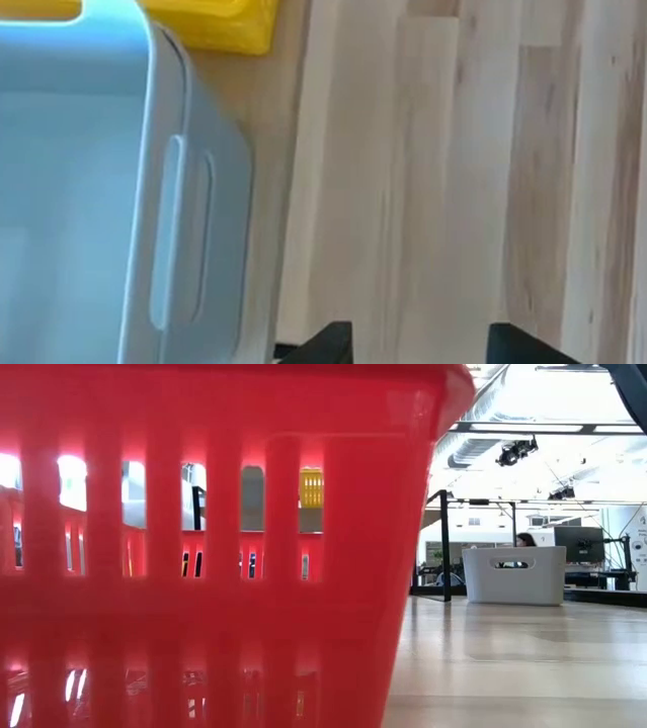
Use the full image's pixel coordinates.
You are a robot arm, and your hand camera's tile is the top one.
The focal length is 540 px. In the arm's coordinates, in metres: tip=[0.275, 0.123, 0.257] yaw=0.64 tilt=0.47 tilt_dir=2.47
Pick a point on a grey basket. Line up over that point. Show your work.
Grey basket: pixel (10, 236)
Spot straight below the gripper: (447, 322)
Gap right in the image ≈ -0.204 m
Gap up in the image ≈ 0.044 m
Image right, in the arm's axes = (cos(yaw), sin(yaw)) = (cos(0.64), sin(0.64)) = (0.802, 0.597)
Image up, in the arm's axes = (-sin(yaw), cos(yaw)) = (-0.597, 0.802)
Move = gap right * image right + gap up * image up = -0.204 * (0.802, 0.597) + 0.044 * (-0.597, 0.802) = (-0.190, -0.086) m
Goal = tip + move = (0.275, 0.123) + (-0.190, -0.086) = (0.085, 0.037) m
Length of the move = sqrt((-0.190)^2 + (-0.086)^2) = 0.209 m
Lined up before moving (within 0.02 m)? 0.209 >= 0.02, so no
